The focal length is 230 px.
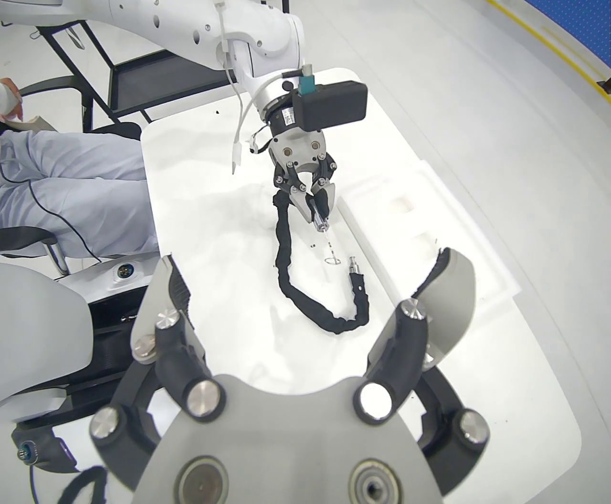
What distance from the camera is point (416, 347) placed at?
0.236ft

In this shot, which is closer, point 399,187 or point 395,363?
point 395,363

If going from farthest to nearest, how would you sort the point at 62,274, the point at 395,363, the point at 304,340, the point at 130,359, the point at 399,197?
1. the point at 62,274
2. the point at 130,359
3. the point at 399,197
4. the point at 304,340
5. the point at 395,363

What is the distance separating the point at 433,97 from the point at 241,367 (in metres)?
1.834

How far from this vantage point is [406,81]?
1470mm

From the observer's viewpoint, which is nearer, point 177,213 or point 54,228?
point 177,213

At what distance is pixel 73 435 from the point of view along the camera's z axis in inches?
20.84

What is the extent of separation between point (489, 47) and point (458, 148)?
3.975ft

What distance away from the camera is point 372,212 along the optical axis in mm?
435

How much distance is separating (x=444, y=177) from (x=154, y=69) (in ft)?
4.913

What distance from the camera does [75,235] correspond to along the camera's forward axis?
55.2 cm

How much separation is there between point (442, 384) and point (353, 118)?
230 mm

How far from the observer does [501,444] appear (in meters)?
0.329

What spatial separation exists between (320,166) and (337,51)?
181.6 cm

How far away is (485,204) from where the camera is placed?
1.155m

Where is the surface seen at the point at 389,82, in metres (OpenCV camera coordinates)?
(0.599, -1.060, 1.466)

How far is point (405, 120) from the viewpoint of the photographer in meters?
1.354

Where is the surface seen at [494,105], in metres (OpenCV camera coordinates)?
(1.294, -0.904, 1.401)

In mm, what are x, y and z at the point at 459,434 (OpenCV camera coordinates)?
(46, 55, 60)

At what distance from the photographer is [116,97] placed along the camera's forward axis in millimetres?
867

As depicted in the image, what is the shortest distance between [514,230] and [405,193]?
43.54 inches

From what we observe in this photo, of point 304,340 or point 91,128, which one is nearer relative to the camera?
point 304,340

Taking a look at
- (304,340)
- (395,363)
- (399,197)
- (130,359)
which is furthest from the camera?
(130,359)
